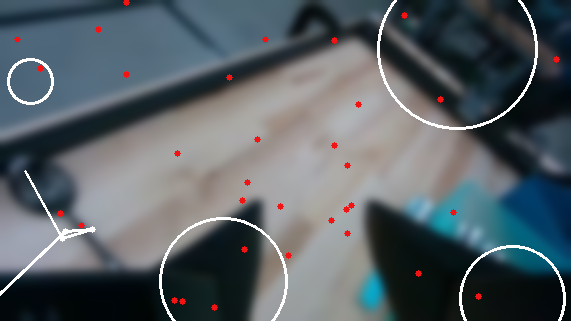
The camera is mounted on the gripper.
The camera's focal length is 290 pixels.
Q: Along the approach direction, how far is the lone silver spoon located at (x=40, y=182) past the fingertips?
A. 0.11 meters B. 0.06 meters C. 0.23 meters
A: A
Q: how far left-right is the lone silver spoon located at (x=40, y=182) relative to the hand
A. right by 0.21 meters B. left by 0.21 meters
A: B
